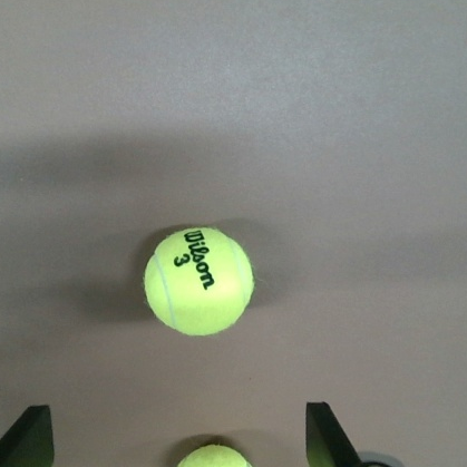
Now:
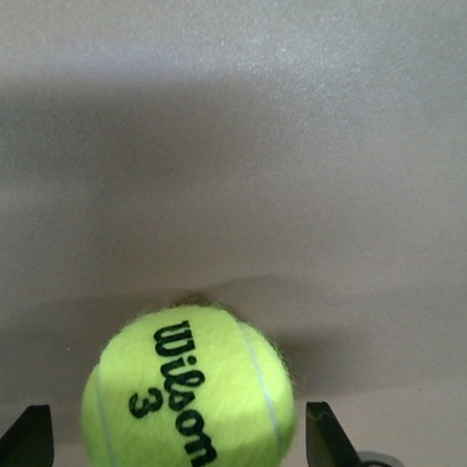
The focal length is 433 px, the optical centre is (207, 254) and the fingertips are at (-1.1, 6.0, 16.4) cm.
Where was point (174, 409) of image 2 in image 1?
[195, 261]
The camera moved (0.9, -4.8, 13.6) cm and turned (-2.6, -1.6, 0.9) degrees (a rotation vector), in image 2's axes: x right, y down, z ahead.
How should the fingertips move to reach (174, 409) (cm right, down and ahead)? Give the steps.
Match in image 1: (195, 261)
Lens distortion: small
Corrected for the turn = (195, 261) rotated by (2.6, 1.6, -0.9) degrees = (207, 241)
Disparity in y = 241 - 409 = -168 px
Pixels from centre = 241 - 254 = -13 px
Depth = (focal length * move down - pixels from centre * move ahead) / disparity = (433 * (-4.8) - (-13) * 13.6) / (-168) = (-2078.4 - (-176.8)) / (-168) = -1901.6 / (-168) = 11.3 cm
Right of the camera = (x - centre x) * depth / focal length = (174 - 207) * 11.3 / 433 = -0.9 cm
Down from the camera = (y - centre y) * depth / focal length = (409 - 254) * 11.3 / 433 = 4.0 cm
Offset = (right, down, depth) - fingertips = (-0.9, 4.0, 11.3) - (-1.1, 6.0, 16.4) = (0.2, -2.0, -5.1) cm
Between the fingers? no
